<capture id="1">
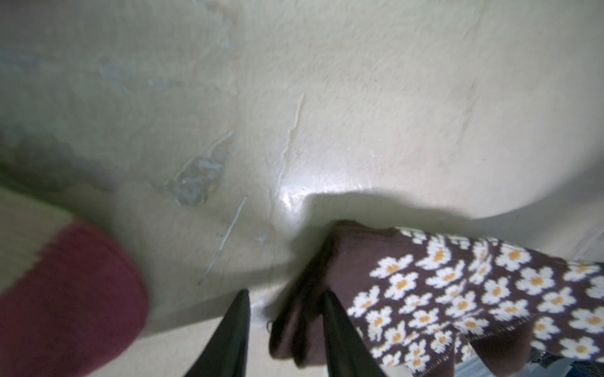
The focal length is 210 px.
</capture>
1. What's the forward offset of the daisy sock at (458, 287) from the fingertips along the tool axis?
2.1 centimeters
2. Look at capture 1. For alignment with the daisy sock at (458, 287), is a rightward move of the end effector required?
Yes
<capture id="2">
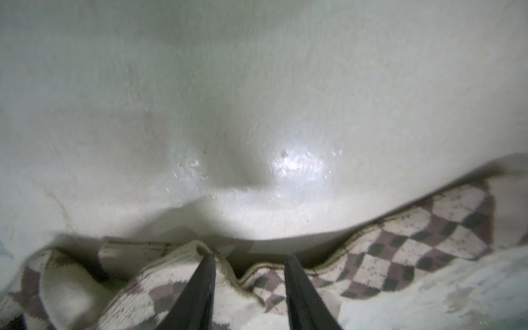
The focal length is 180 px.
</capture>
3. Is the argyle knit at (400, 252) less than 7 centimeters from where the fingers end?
No
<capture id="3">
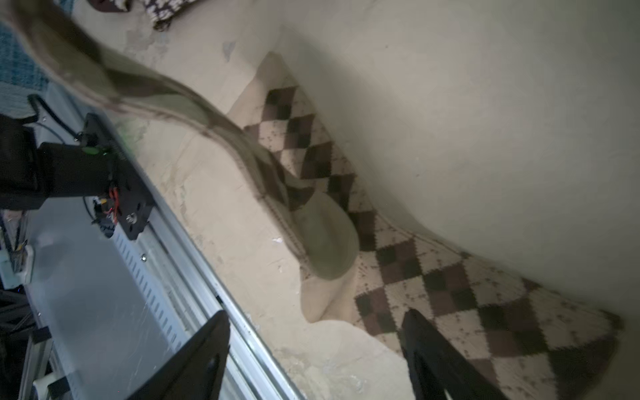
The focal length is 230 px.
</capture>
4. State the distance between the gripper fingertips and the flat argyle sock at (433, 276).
8.3 centimeters
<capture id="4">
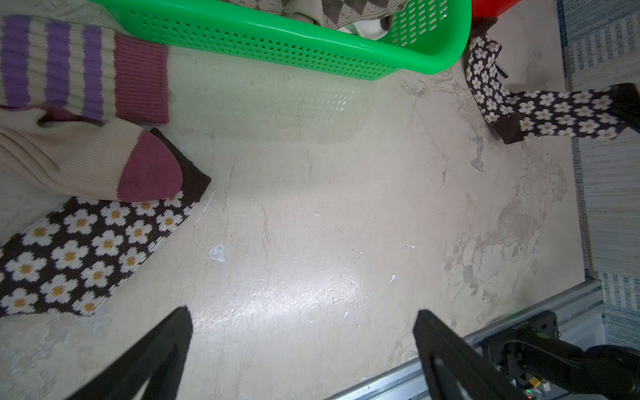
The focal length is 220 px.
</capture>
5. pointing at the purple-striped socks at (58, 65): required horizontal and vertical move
Left 20.0 centimeters, up 9.4 centimeters
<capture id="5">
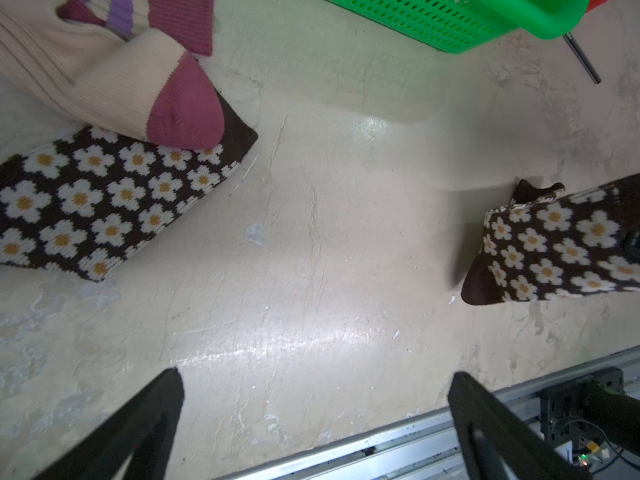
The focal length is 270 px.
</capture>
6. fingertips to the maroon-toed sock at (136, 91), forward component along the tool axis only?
11.8 centimeters
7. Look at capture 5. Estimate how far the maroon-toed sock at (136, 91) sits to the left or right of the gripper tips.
Left 11.3 centimeters
